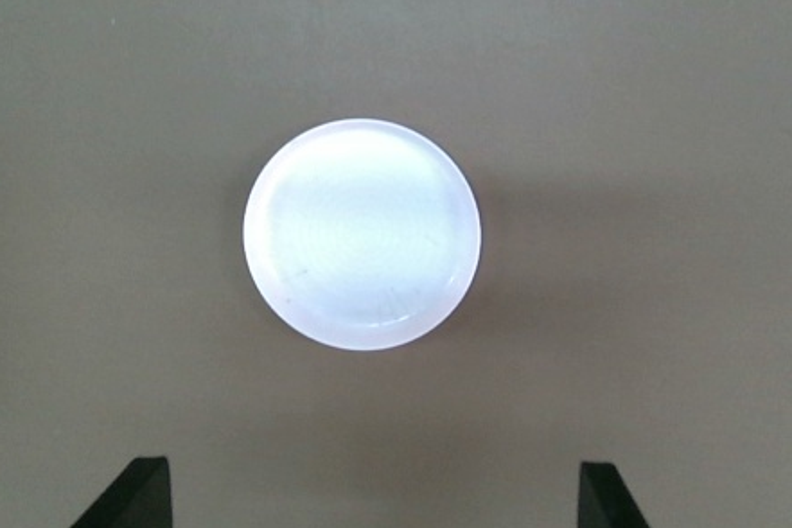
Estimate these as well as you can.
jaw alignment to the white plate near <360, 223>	left: 3.8 centimetres, up: 1.6 centimetres
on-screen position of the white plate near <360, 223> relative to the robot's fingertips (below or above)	above
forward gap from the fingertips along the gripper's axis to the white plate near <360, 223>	39.7 centimetres
